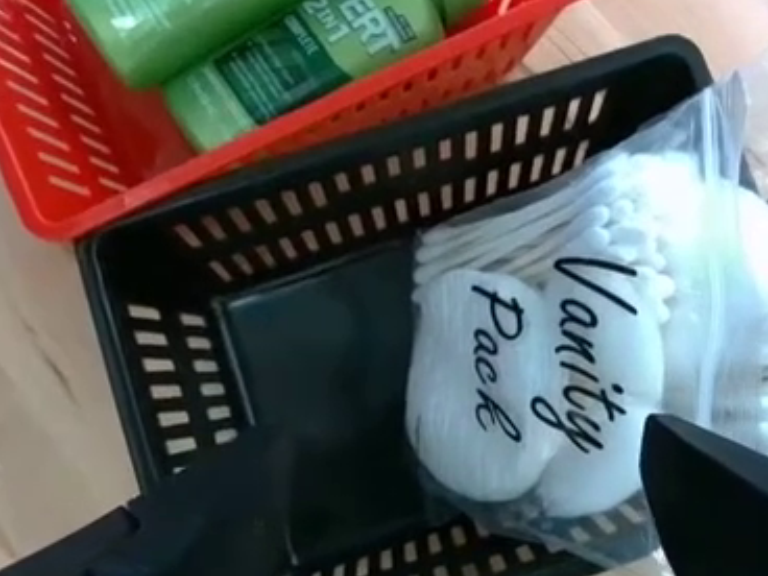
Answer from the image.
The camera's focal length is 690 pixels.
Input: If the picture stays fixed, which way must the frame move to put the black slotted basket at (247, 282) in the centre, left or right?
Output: Left
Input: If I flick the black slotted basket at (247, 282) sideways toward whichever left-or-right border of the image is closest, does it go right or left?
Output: Left
